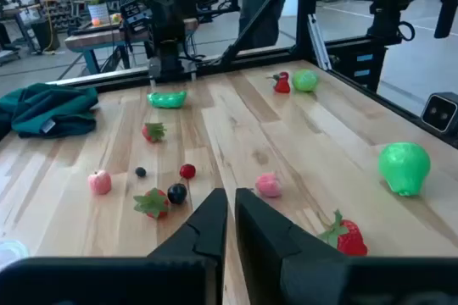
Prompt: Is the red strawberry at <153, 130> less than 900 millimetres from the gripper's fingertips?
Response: Yes

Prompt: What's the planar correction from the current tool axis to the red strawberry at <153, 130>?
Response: Left: 108 millimetres and down: 66 millimetres

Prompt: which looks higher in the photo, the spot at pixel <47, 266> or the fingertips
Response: The fingertips

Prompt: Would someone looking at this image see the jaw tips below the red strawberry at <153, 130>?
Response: Yes

